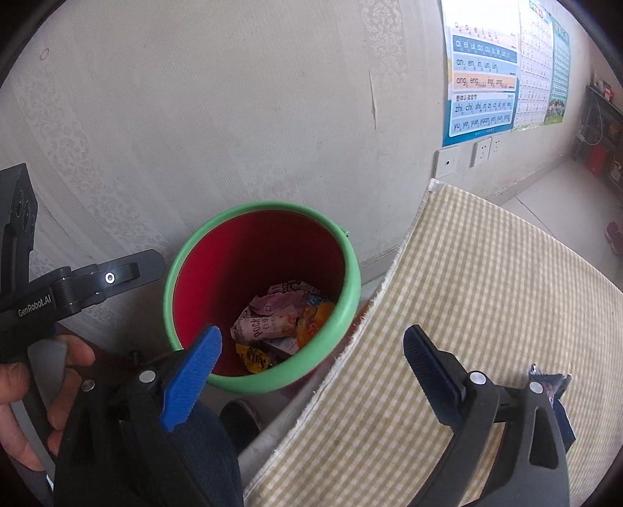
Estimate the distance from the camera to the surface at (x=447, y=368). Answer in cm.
6.9

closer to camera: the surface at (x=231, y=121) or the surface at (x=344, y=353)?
surface at (x=344, y=353)

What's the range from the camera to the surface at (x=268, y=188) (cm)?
39.7

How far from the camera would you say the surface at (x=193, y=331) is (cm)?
28.9

